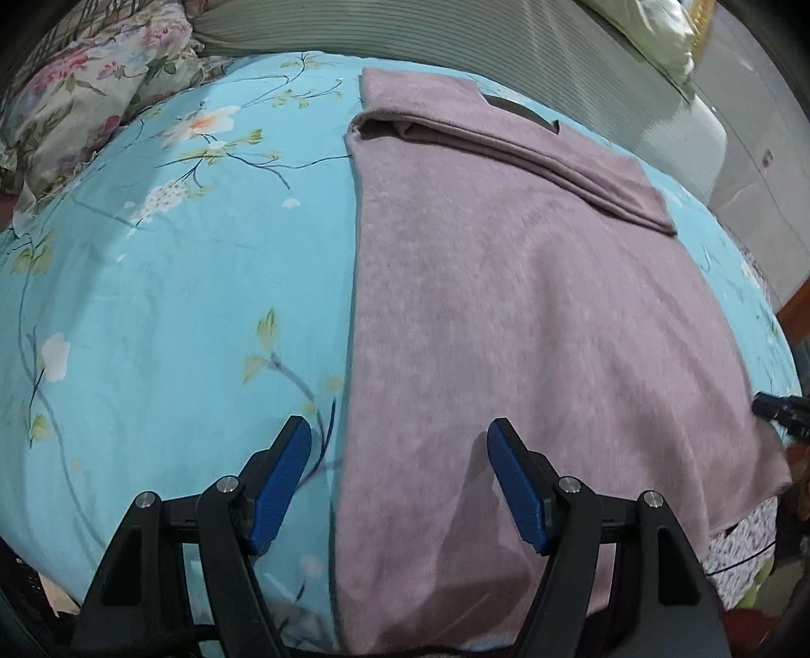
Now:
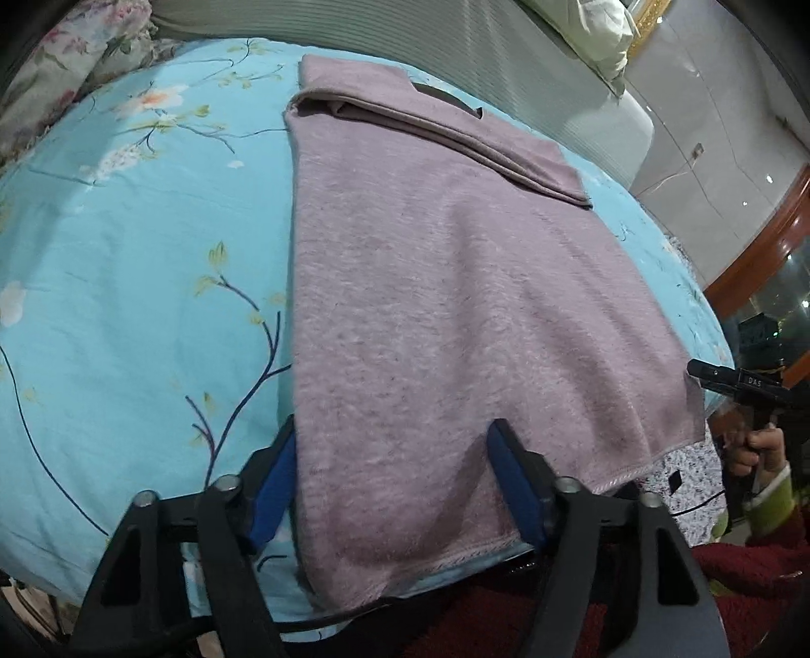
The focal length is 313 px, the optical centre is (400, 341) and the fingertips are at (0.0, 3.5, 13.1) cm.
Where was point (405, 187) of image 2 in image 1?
[483, 228]
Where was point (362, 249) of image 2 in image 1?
[433, 322]
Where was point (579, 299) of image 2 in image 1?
[665, 356]
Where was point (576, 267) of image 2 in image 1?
[663, 314]
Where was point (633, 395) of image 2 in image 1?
[704, 463]
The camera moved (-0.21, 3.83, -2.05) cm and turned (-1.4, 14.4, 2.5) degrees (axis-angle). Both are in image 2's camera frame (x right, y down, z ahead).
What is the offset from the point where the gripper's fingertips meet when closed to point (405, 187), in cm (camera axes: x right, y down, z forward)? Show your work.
Same point in image 1: (483, 228)
Lens distortion: too large to triangulate
Depth ~ 23.2 cm
Right of the camera ~ 0.4 cm
Down from the camera ~ -12.4 cm
From the fingertips = (right, down, depth) - fingertips = (0.4, -12.4, 23.2) - (0.0, 3.5, 13.1) = (0.4, -15.9, 10.1) cm
If I closed now, would that point be between the fingertips? no
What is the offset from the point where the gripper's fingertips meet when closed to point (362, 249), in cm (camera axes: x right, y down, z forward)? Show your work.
Same point in image 1: (433, 322)
Lens distortion: small
Without the rotation = (433, 322) rotated by (1.4, -14.4, -2.5) degrees = (353, 314)
Shift in y = 314 - 249 = 65 px
Pixels from centre = 314 - 341 = -27 px
Depth = (focal length * move down - pixels from centre * move ahead) / shift = (313 * 3.83 - (-27) * (-2.05)) / 65 = (1198.79 - 55.35) / 65 = 1143.44 / 65 = 17.6 cm
Right of the camera ~ -2.2 cm
Down from the camera ~ -5.3 cm
From the fingertips = (right, down, depth) - fingertips = (-2.2, -5.3, 17.6) - (0.0, 3.5, 13.1) = (-2.2, -8.8, 4.5) cm
If I closed now, would that point be between the fingertips? no
